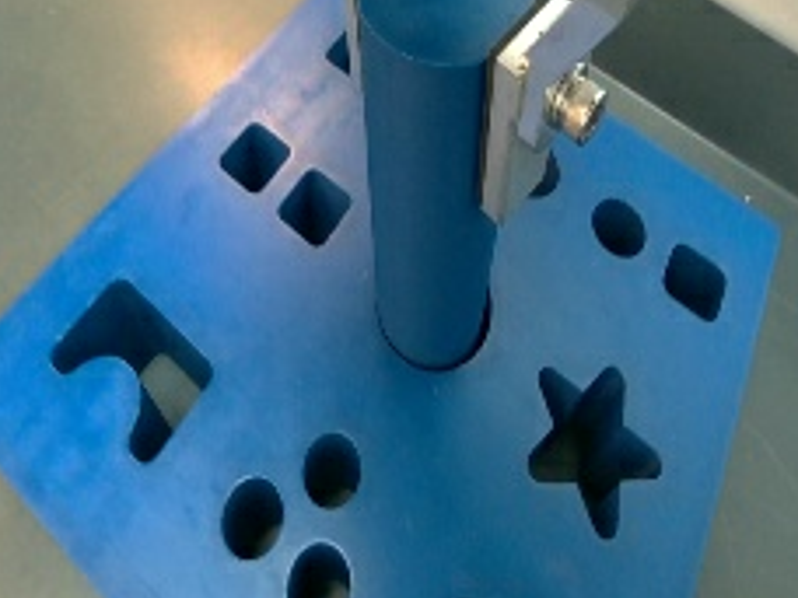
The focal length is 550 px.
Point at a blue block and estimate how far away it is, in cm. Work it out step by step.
Pixel: (551, 491)
Edge pixels: (70, 247), (701, 542)
Span in pixels = sqrt((701 - 70)**2 + (542 - 247)**2) = 697 px
Physical span ~ 23.2 cm
Distance = focal length * physical span / span in pixels = 550 * 23.2 / 697 = 18.3 cm
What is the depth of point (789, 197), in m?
0.301
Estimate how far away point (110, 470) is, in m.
0.169
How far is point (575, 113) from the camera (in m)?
0.107
